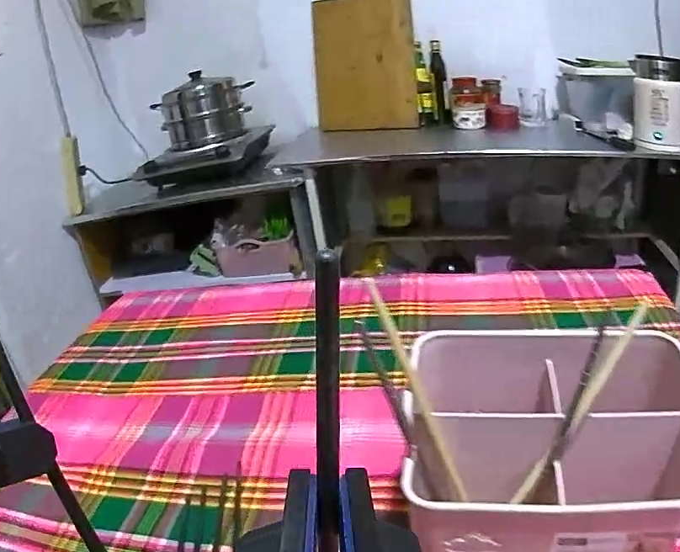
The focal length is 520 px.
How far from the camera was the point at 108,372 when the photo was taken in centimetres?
55.5

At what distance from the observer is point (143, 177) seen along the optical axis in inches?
53.46

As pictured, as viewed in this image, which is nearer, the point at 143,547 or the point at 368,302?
the point at 143,547

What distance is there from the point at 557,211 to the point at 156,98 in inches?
55.46

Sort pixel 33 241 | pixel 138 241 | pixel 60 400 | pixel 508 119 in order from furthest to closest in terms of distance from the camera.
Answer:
pixel 138 241 > pixel 508 119 > pixel 33 241 > pixel 60 400

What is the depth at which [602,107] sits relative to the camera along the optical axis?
129.3 centimetres

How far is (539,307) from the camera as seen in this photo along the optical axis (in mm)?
561

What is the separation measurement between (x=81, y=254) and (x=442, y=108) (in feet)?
3.95

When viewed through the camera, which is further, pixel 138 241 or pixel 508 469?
pixel 138 241

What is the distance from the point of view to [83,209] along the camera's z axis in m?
1.45

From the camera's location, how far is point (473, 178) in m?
1.56

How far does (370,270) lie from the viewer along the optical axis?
1695 mm

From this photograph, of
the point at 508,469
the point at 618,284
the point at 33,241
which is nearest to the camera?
the point at 508,469

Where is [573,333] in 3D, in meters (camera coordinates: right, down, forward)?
(0.128, 0.028, 0.262)

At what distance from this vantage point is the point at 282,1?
5.008 feet

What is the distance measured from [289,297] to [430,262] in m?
1.13

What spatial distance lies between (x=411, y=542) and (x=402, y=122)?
61.67 inches

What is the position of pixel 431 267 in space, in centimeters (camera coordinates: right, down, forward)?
(30.7, -3.3, 173.3)

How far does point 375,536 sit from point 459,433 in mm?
167

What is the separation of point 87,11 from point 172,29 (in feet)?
1.03

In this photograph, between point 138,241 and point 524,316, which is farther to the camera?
point 138,241

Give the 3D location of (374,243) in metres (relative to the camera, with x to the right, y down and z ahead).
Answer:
(0.112, -0.106, 1.673)

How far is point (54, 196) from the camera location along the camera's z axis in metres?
1.36
